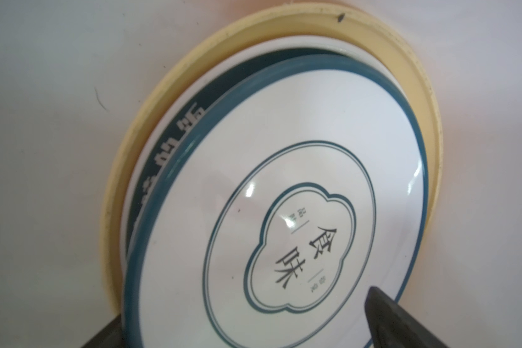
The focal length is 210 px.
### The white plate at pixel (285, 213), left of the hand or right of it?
Right.

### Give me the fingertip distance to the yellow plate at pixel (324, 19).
11.6 cm.

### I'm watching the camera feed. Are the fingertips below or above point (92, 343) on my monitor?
Above.

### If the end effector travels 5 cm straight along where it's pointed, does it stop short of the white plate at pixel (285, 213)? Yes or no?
No.

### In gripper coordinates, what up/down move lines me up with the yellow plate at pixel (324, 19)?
Up 10.3 cm.

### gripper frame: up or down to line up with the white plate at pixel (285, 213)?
Up.

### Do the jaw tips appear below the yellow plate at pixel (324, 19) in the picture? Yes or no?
Yes.

